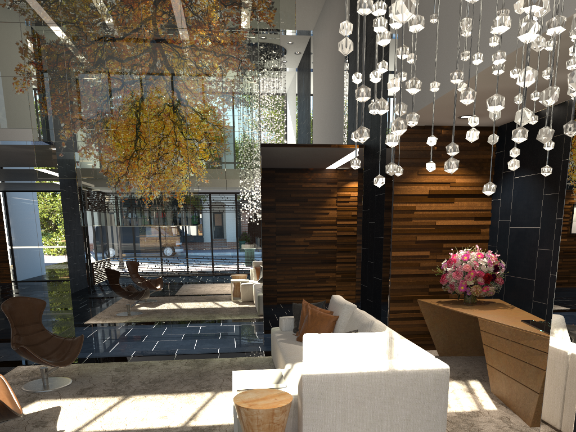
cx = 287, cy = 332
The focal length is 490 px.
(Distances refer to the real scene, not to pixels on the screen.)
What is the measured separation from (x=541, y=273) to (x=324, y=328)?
242cm

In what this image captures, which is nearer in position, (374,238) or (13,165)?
(374,238)

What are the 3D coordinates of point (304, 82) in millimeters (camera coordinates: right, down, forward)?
(226, -3525, 6850)

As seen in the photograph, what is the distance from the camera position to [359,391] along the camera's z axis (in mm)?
3273

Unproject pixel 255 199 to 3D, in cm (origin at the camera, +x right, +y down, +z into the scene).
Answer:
(-48, -194, 711)

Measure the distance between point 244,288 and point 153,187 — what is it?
6.63 feet

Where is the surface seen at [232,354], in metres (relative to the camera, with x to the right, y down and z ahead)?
(-0.73, 0.29, 6.35)

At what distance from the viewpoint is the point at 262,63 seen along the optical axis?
6735 millimetres

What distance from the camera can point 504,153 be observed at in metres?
5.79

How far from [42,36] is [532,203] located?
585cm

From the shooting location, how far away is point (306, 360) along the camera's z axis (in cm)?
347

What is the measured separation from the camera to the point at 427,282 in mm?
6221

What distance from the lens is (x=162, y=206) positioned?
6103 millimetres

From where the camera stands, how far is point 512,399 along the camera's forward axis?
14.2ft

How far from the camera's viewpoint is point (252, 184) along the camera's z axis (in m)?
7.06

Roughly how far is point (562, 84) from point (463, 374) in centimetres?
289

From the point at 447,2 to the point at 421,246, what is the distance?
2594mm

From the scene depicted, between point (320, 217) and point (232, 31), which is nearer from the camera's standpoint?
point (232, 31)

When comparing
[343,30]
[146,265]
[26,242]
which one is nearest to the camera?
[343,30]

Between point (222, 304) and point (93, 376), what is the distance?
244cm

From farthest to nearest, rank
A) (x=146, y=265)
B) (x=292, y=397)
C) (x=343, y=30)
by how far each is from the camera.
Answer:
(x=146, y=265), (x=292, y=397), (x=343, y=30)

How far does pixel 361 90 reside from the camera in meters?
1.11
